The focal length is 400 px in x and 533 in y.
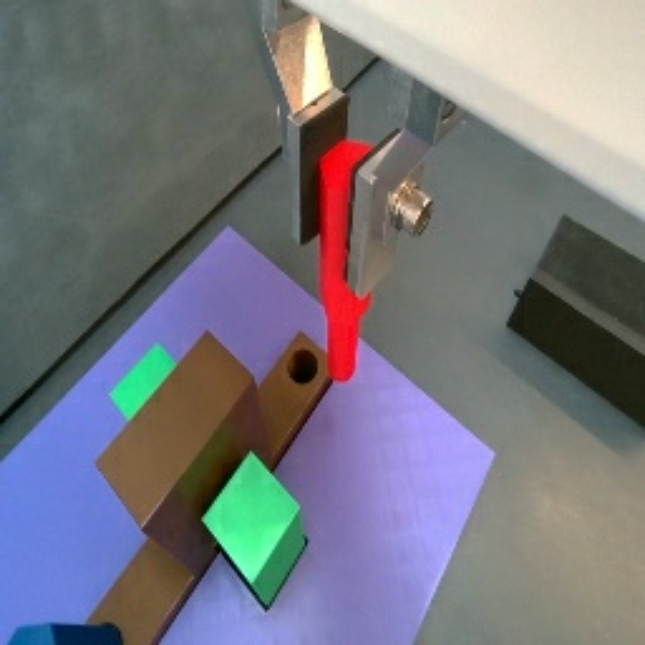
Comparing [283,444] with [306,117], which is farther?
[283,444]

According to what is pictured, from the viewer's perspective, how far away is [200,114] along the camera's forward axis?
386 mm

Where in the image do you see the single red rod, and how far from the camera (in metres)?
[336, 263], 0.149 metres

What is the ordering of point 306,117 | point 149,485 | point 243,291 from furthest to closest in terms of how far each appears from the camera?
point 243,291, point 149,485, point 306,117

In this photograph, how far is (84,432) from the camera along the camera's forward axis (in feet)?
0.80

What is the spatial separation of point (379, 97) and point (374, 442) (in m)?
0.37

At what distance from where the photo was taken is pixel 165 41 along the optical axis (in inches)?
14.42

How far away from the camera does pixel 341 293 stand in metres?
0.16

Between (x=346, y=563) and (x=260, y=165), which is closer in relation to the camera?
(x=346, y=563)

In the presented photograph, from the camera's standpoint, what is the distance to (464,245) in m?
0.38

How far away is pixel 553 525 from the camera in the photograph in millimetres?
265

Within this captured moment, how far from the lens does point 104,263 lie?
343 millimetres

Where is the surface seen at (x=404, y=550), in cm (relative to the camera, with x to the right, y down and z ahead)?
(4.8, 9.1, 21.0)

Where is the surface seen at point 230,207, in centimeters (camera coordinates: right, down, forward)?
(-8.7, -9.1, 40.7)

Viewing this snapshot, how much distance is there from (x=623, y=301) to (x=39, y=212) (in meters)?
0.48

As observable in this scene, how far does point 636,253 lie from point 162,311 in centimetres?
42.3

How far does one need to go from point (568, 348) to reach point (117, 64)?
41.8 centimetres

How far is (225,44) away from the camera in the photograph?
399 millimetres
